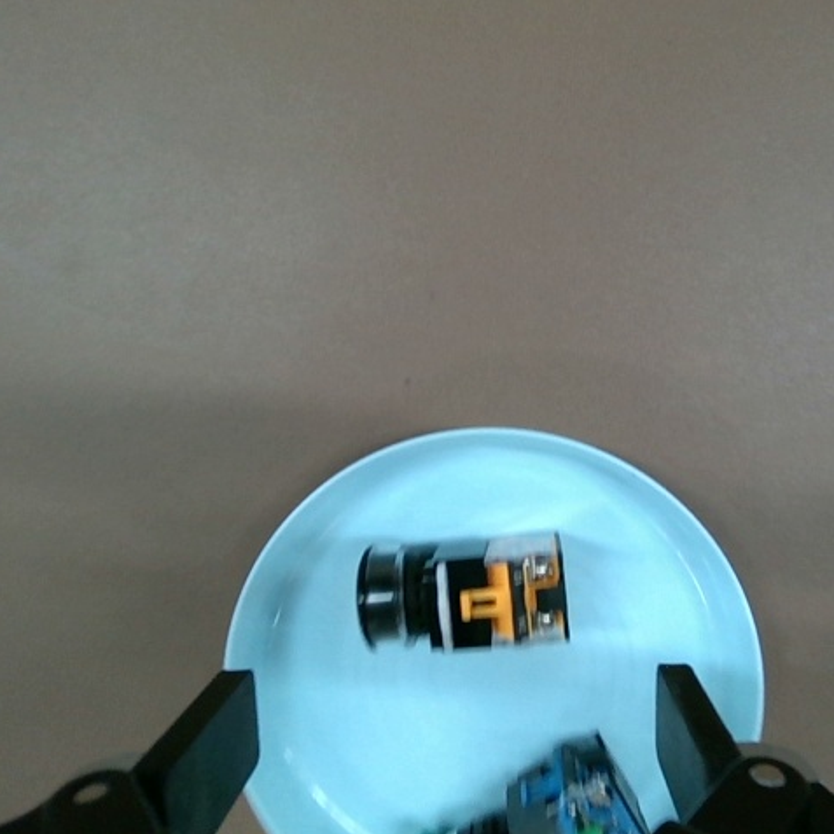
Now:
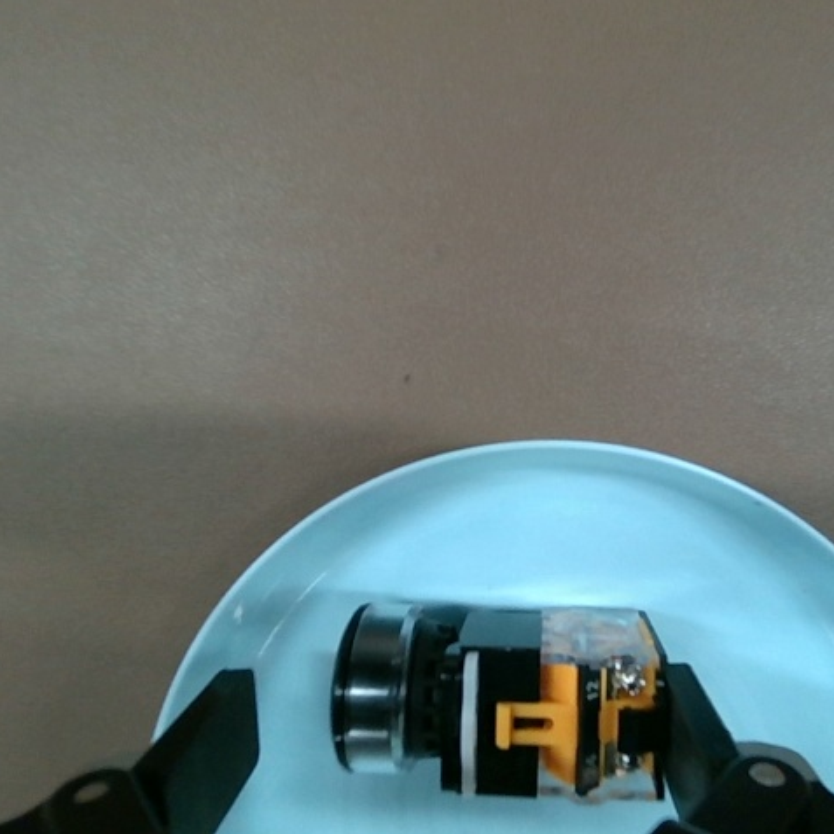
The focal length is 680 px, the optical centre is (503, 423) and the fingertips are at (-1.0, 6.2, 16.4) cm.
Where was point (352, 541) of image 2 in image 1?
[363, 496]
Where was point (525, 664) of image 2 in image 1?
[474, 566]
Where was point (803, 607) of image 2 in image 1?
[663, 537]
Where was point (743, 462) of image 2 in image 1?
[633, 446]
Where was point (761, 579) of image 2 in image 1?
[637, 519]
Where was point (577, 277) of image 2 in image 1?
[527, 316]
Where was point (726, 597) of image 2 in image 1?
[613, 529]
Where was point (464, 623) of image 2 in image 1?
[437, 549]
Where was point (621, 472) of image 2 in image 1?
[547, 450]
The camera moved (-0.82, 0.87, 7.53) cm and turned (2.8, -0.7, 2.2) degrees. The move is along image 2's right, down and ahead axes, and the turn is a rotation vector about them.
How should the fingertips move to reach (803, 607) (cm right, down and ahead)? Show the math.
In image 1: (663, 537)
Lens distortion: small
With the camera's turn undone = (663, 537) rotated by (-2.8, 0.7, -2.2) degrees = (678, 565)
Parallax in x = 678 - 803 = -125 px
Pixels from centre = 678 - 503 = 175 px
Depth = (focal length * move right - pixels from centre * move ahead) / parallax = (680 * (-0.82) - 175 * 7.53) / (-125) = (-557.6 - 1317.75) / (-125) = -1875.35 / (-125) = 15.0 cm
Right of the camera = (x - centre x) * depth / focal length = (803 - 503) * 15.0 / 680 = 6.6 cm
Down from the camera = (y - centre y) * depth / focal length = (607 - 423) * 15.0 / 680 = 4.1 cm
Offset = (right, down, depth) - fingertips = (6.6, 4.1, 15.0) - (-1.0, 6.2, 16.4) = (7.6, -2.1, -1.4) cm
Between the fingers? no
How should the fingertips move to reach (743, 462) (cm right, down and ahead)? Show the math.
In image 1: (633, 446)
Lens distortion: small
With the camera's turn undone = (633, 446) rotated by (-2.8, 0.7, -2.2) degrees = (643, 474)
Parallax in x = 643 - 743 = -100 px
Pixels from centre = 643 - 503 = 140 px
Depth = (focal length * move right - pixels from centre * move ahead) / parallax = (680 * (-0.82) - 140 * 7.53) / (-100) = (-557.6 - 1054.2) / (-100) = -1611.8 / (-100) = 16.1 cm
Right of the camera = (x - centre x) * depth / focal length = (743 - 503) * 16.1 / 680 = 5.7 cm
Down from the camera = (y - centre y) * depth / focal length = (462 - 423) * 16.1 / 680 = 0.9 cm
Offset = (right, down, depth) - fingertips = (5.7, 0.9, 16.1) - (-1.0, 6.2, 16.4) = (6.7, -5.3, -0.3) cm
Between the fingers? no
